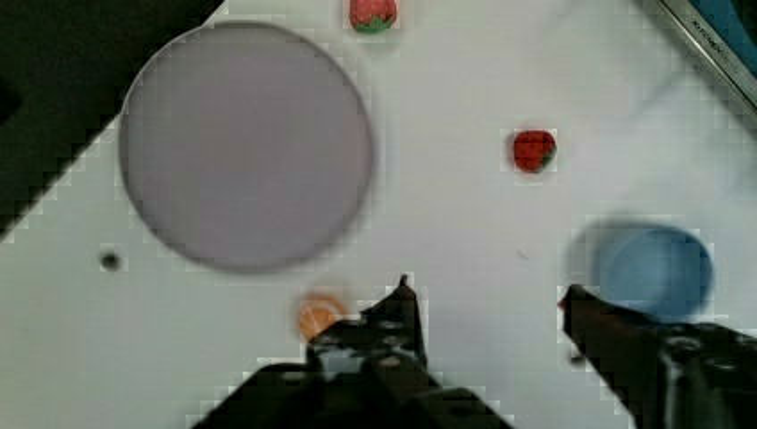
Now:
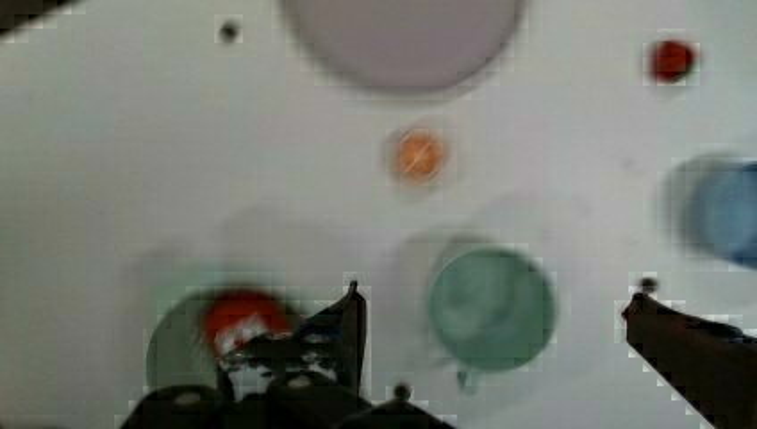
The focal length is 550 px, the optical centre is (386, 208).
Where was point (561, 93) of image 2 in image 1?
out of view
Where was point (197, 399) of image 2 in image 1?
on the gripper
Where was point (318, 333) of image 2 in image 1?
on the gripper
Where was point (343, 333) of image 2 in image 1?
on the gripper
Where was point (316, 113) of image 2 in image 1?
out of view
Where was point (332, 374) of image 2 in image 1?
on the gripper
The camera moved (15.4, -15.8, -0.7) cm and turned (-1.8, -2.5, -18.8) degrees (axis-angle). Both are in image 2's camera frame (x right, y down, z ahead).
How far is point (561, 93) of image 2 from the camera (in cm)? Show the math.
Same point in image 1: out of view, so can't triangulate
Estimated depth: about 54.4 cm
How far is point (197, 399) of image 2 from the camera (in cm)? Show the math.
Same point in image 1: it moves with the camera, so can't triangulate
Estimated depth: about 9.5 cm
